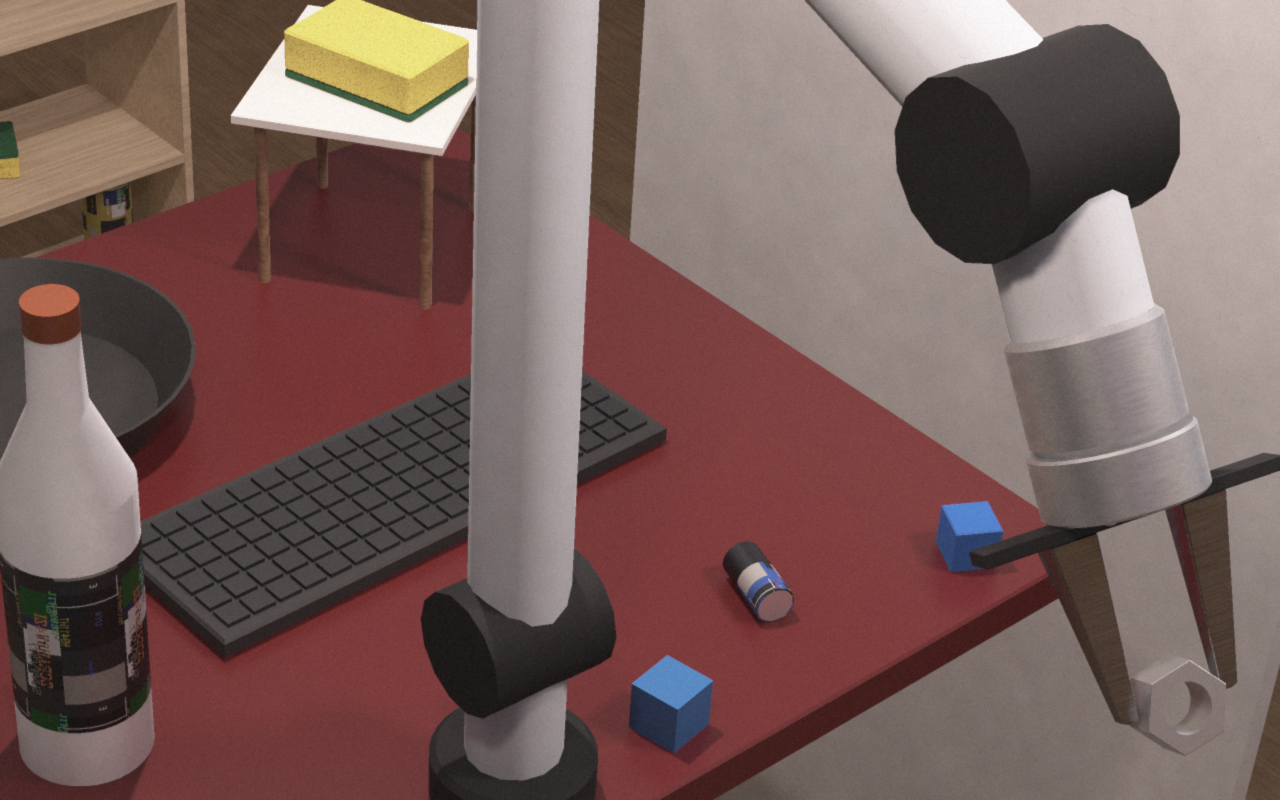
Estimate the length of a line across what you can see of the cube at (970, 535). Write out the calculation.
Physical size ≈ 4.4 cm
Edge pixels: (936, 539), (1002, 533)
Size in pixels = √((1002 - 936)² + (539 - 533)²) = 66 px
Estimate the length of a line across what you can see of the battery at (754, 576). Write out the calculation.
Physical size ≈ 5.5 cm
Edge pixels: (733, 546), (783, 616)
Size in pixels = √((783 - 733)² + (616 - 546)²) = 86 px
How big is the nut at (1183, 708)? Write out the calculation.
Physical size ≈ 4.0 cm
Edge pixels: (1133, 676), (1221, 732)
Size in pixels = √((1221 - 1133)² + (732 - 676)²) = 104 px
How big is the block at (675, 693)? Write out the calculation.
Physical size ≈ 4.8 cm
Edge pixels: (650, 739), (690, 668)
Size in pixels = √((690 - 650)² + (739 - 668)²) = 81 px
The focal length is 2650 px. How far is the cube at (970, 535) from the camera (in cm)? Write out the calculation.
Depth = focal length × physical size / size in pixels = 2650 × 4.4 / 66 = 176.7 cm
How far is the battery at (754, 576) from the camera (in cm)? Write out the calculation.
Depth = focal length × physical size / size in pixels = 2650 × 5.5 / 86 = 169.5 cm
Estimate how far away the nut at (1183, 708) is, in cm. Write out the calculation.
Depth = focal length × physical size / size in pixels = 2650 × 4.0 / 104 = 101.9 cm
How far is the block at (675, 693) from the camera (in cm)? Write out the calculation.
Depth = focal length × physical size / size in pixels = 2650 × 4.8 / 81 = 157.0 cm
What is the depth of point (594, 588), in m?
1.42
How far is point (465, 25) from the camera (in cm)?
424.5
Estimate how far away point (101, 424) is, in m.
1.39
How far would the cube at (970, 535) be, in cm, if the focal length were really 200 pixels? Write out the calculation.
Depth = focal length × physical size / size in pixels = 200 × 4.4 / 66 = 13.3 cm
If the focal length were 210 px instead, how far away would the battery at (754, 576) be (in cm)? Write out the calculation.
Depth = focal length × physical size / size in pixels = 210 × 5.5 / 86 = 13.4 cm
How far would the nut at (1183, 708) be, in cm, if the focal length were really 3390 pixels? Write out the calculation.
Depth = focal length × physical size / size in pixels = 3390 × 4.0 / 104 = 130.4 cm
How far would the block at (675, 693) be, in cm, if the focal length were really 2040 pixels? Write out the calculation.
Depth = focal length × physical size / size in pixels = 2040 × 4.8 / 81 = 120.9 cm
